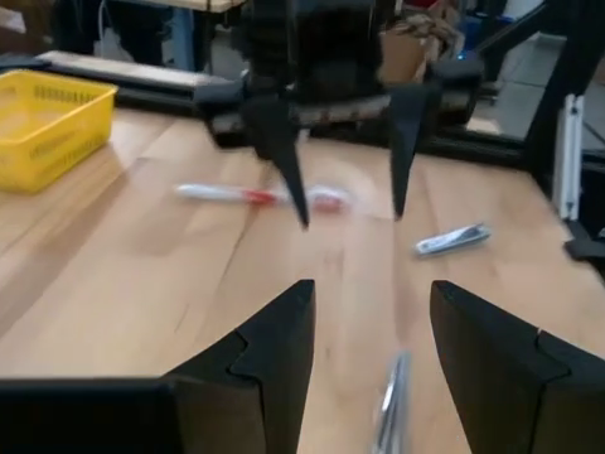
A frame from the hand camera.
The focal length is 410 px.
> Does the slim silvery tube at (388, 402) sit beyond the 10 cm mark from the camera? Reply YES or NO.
YES.
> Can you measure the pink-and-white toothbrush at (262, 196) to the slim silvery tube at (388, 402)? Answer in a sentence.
They're about 23.1 cm apart.
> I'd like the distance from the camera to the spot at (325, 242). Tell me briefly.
About 36.4 cm from the camera.
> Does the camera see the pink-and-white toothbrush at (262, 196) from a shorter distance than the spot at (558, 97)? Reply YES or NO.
YES.
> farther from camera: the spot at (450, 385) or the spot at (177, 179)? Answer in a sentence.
I'd go with the spot at (177, 179).
